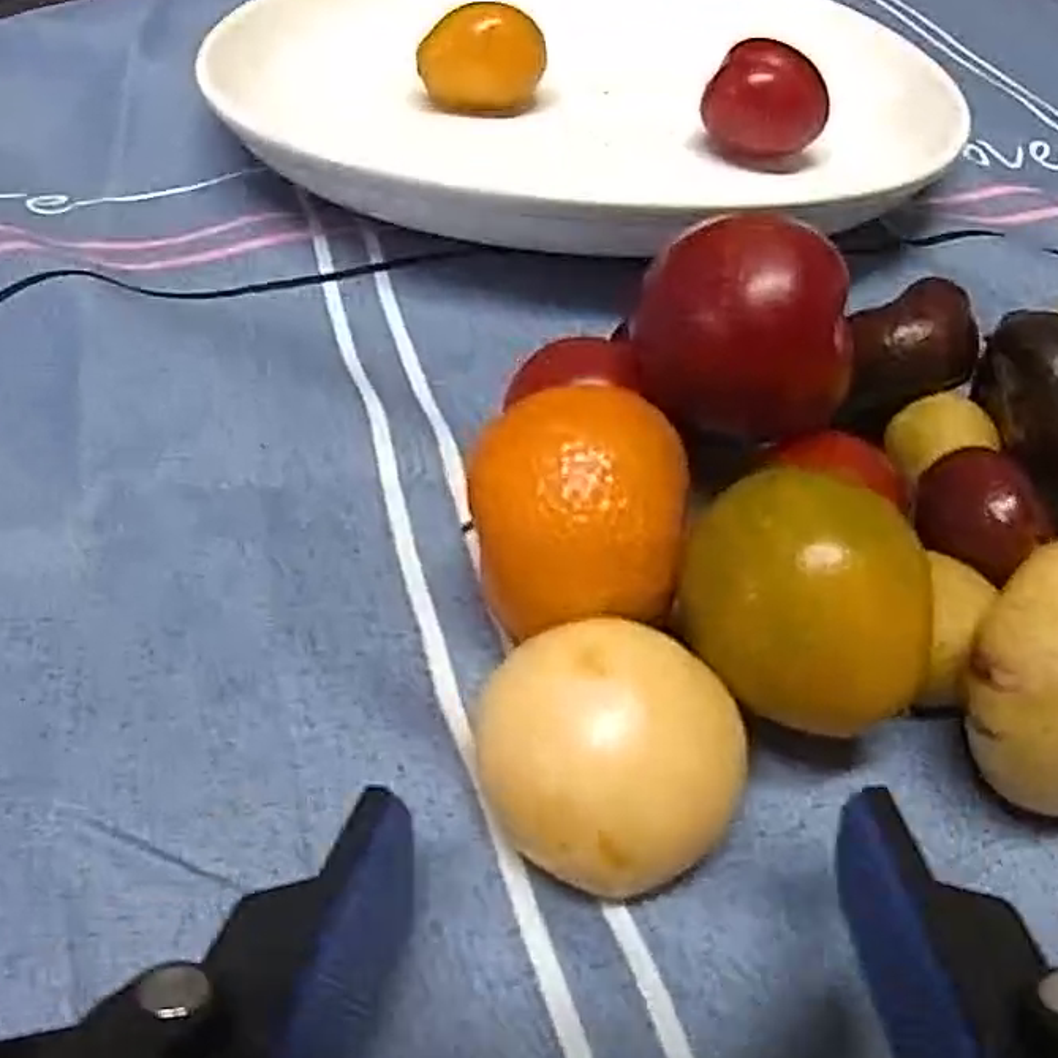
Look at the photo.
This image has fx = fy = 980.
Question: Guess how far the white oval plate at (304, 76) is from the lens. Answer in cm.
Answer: Approximately 29.2 centimetres.

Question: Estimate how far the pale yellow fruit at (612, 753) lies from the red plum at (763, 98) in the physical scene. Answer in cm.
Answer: It's about 21.9 centimetres.

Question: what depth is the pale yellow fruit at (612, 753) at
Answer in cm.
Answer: Its depth is about 12.3 centimetres.

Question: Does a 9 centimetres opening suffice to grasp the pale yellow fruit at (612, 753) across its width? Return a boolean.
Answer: True

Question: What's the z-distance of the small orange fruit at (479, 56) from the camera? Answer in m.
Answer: Looks like 0.276 metres.

